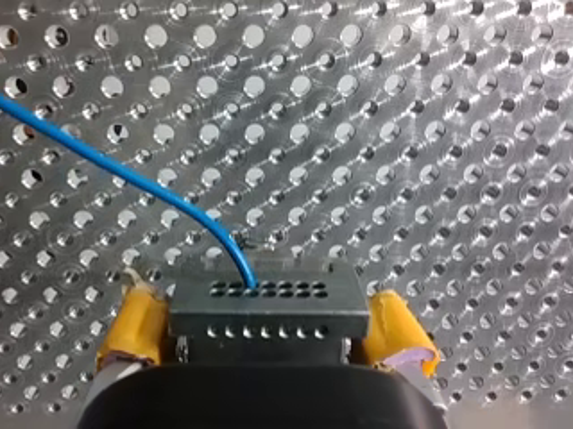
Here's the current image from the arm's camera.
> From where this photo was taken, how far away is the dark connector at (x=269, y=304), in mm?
127mm
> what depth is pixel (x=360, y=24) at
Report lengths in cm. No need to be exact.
23cm
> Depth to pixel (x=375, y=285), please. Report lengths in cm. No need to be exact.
27cm
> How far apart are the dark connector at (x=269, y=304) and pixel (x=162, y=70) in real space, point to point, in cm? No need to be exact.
14cm
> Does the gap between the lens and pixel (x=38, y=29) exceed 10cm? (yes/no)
Yes
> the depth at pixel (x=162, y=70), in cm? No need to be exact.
23cm
